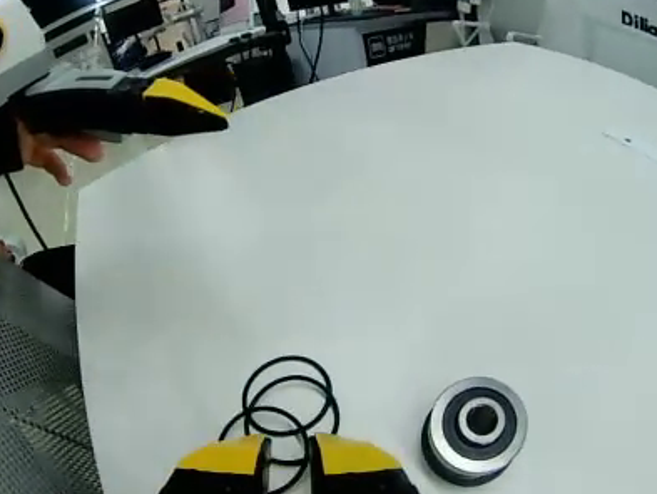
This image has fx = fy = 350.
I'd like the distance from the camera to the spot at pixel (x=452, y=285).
~19.3 centimeters.
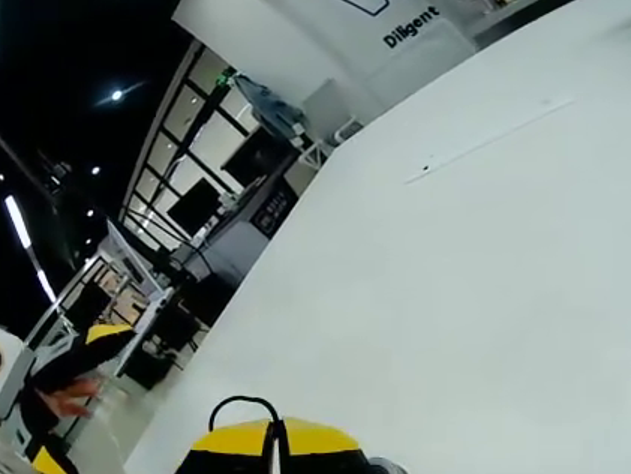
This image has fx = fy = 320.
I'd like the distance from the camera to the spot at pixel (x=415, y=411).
~18.2 centimeters.
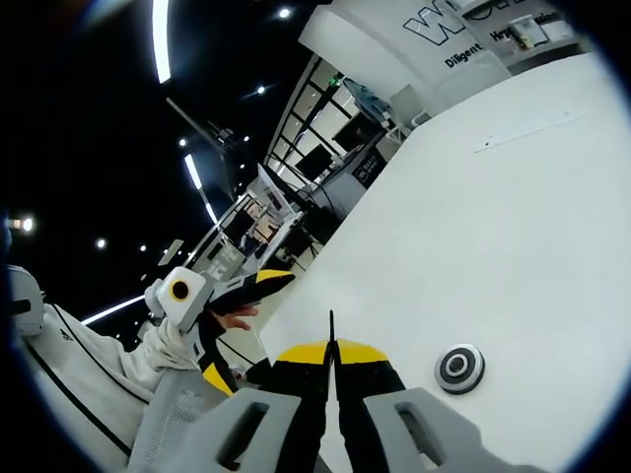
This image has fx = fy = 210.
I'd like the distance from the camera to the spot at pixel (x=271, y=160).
~507.0 centimeters.
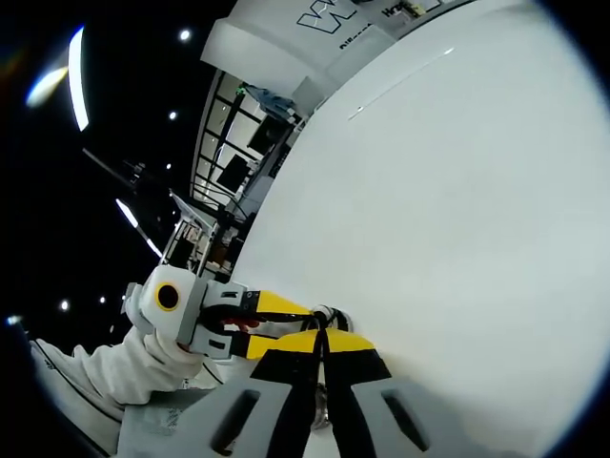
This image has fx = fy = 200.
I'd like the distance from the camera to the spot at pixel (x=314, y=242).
~24.7 centimeters.
